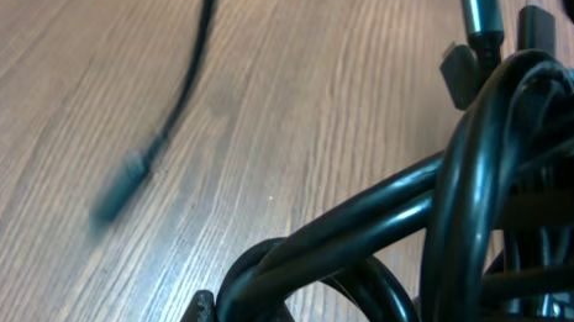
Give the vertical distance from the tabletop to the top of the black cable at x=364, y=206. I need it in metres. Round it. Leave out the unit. 0.28
